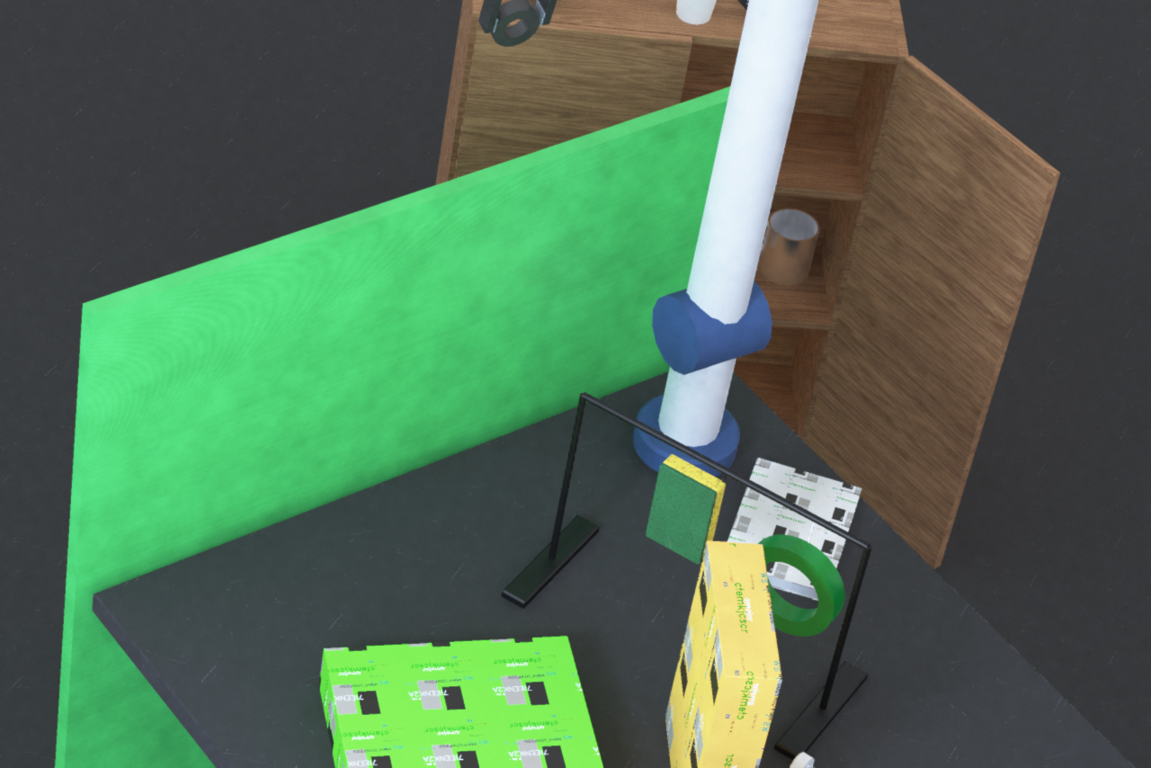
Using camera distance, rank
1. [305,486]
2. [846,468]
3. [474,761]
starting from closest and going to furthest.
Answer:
1. [474,761]
2. [305,486]
3. [846,468]

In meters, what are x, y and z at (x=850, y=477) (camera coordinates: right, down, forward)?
(0.414, 0.140, 5.030)

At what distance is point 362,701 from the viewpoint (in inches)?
137.72

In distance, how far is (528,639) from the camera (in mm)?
3599

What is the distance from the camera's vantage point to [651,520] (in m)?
3.611

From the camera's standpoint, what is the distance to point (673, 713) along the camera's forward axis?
140.85 inches

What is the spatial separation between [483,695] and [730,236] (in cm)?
58.3

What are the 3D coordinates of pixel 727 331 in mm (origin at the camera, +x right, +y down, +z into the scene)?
(172, -59, 3779)

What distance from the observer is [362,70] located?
5661 mm

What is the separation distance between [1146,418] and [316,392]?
6.505 ft

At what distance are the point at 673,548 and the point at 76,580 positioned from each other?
0.651m

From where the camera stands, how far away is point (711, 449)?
12.804ft

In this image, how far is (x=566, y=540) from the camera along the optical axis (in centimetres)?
378.7

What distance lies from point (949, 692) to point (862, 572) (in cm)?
27.6

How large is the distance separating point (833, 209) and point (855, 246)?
170 millimetres

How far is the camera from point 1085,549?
5.032m

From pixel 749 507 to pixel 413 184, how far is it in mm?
1718

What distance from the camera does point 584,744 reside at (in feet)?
11.479

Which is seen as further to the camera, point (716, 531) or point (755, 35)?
point (716, 531)

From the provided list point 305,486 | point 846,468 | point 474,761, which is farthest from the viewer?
point 846,468

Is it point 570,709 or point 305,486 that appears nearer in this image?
point 570,709

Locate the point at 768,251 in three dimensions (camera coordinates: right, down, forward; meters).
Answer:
(0.286, -0.197, 4.963)

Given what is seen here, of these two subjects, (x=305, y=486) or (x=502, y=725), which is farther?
(x=305, y=486)
